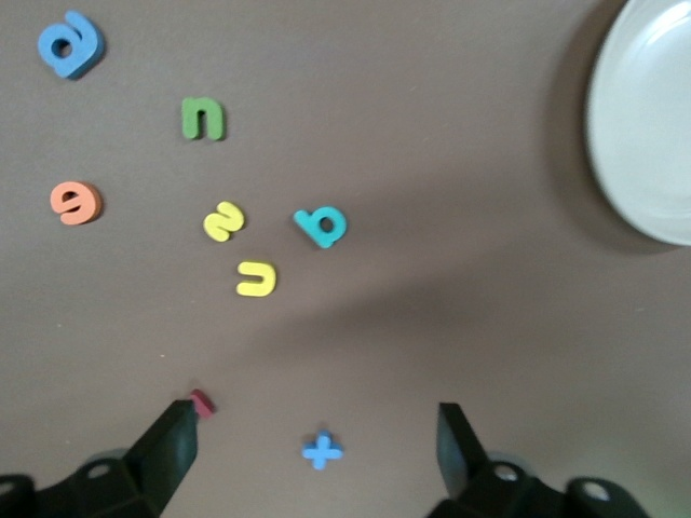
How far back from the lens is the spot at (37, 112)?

9.8in.

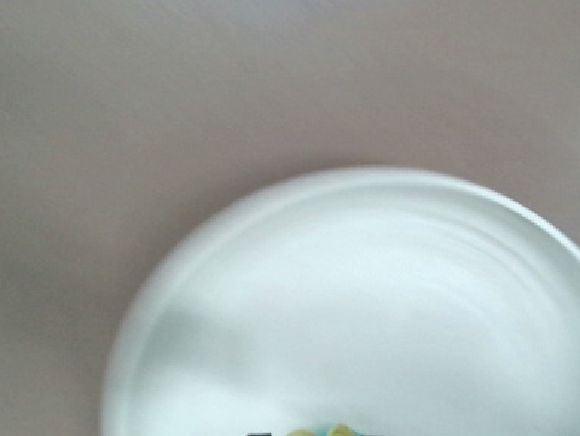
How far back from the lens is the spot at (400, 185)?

7.9in.

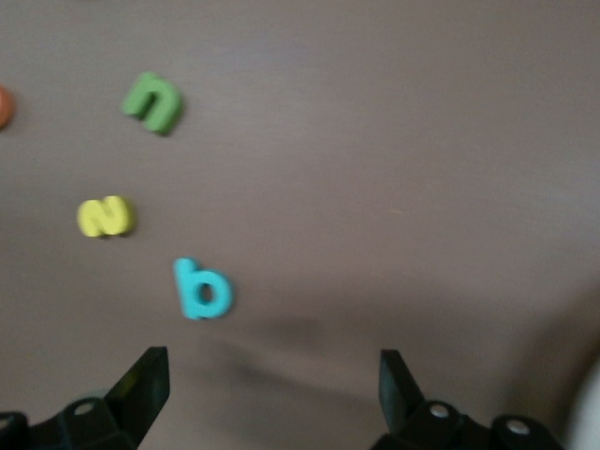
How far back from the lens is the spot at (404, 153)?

7.3in.

